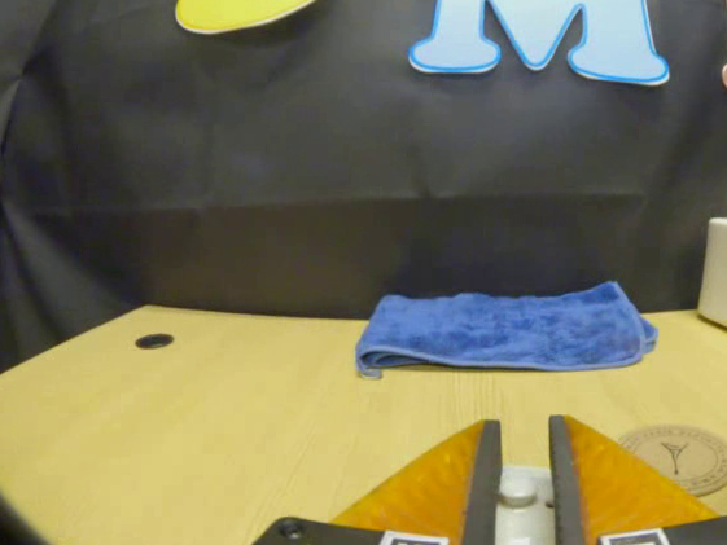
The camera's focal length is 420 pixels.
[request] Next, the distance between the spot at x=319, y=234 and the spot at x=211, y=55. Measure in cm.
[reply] 38.6cm
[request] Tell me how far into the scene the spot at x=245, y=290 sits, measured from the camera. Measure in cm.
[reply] 65.4cm
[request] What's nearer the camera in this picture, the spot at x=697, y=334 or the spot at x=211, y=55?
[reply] The spot at x=697, y=334
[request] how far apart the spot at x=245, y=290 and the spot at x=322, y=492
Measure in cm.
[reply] 44.9cm
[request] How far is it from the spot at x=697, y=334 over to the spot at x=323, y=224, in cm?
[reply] 56.0cm
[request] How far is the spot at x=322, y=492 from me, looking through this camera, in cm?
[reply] 25.5cm
